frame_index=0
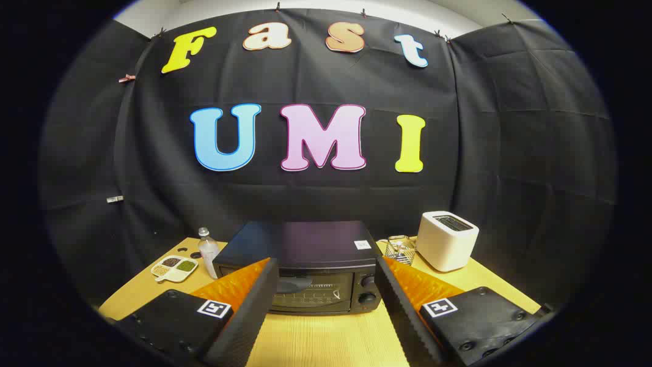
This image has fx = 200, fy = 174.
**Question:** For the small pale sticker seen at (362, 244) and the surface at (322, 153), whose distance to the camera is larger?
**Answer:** The surface at (322, 153).

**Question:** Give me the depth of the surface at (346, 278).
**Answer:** 31.7 centimetres.

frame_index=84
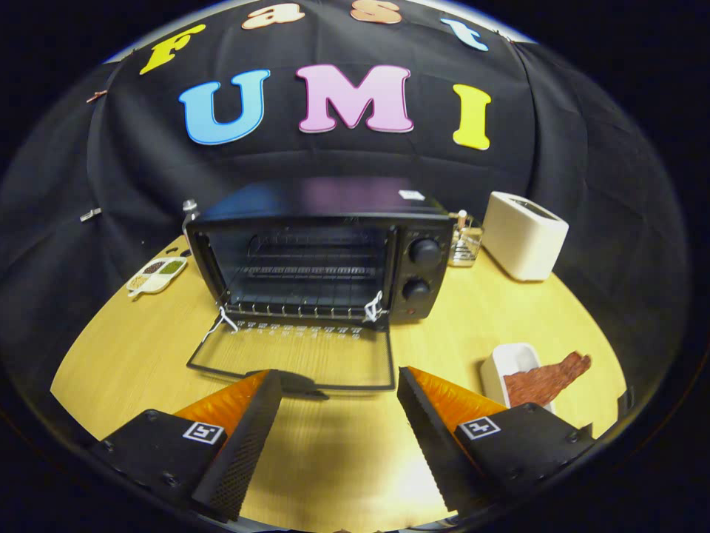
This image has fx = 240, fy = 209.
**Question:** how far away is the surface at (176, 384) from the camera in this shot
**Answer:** 22.3 centimetres.

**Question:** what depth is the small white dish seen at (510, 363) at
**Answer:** 25.7 centimetres.

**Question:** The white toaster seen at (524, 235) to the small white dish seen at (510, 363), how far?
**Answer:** 30.6 centimetres.

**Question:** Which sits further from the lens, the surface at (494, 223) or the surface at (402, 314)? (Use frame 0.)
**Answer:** The surface at (494, 223).

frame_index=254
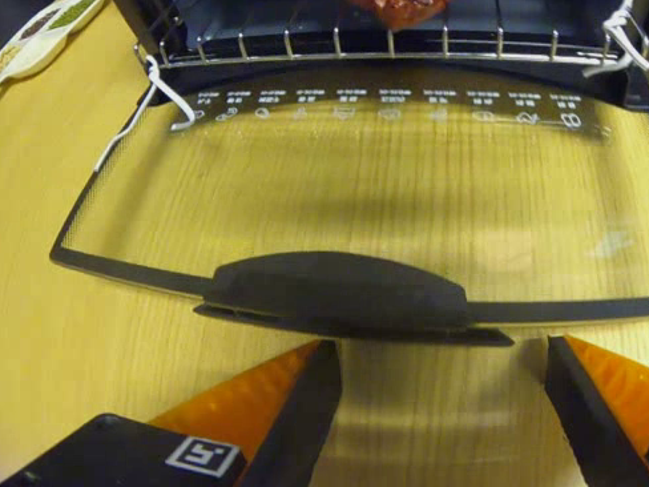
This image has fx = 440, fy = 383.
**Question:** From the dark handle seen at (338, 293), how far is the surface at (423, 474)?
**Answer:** 8.3 centimetres.

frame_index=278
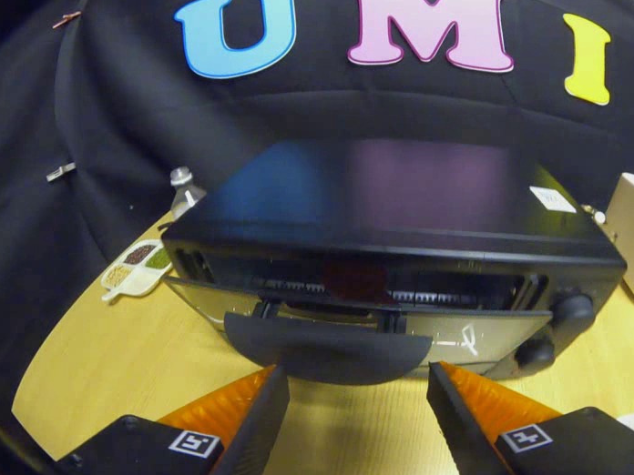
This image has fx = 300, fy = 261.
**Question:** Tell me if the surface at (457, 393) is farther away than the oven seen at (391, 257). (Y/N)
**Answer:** N.

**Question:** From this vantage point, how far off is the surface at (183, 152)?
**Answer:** 70.6 centimetres.

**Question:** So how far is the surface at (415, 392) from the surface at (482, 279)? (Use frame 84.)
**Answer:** 44.2 centimetres.

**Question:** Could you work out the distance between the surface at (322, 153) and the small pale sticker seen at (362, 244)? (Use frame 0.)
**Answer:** 53.2 centimetres.

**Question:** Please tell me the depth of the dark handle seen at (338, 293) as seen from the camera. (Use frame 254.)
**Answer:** 16.4 centimetres.

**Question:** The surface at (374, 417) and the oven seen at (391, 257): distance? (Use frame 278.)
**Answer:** 16.6 centimetres.

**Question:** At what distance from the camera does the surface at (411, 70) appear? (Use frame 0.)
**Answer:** 83.3 centimetres.

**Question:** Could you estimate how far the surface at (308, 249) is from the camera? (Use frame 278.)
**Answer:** 17.4 centimetres.

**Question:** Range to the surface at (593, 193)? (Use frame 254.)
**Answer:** 16.2 centimetres.

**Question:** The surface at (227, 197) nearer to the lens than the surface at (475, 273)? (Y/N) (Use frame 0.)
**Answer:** N.

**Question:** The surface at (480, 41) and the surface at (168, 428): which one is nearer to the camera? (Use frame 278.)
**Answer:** The surface at (168, 428).

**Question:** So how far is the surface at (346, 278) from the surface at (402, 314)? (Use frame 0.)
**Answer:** 27.4 centimetres.

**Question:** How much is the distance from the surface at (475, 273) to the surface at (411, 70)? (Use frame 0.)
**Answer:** 108.9 centimetres.

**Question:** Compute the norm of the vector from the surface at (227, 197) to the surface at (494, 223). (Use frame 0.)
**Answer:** 140.5 centimetres.

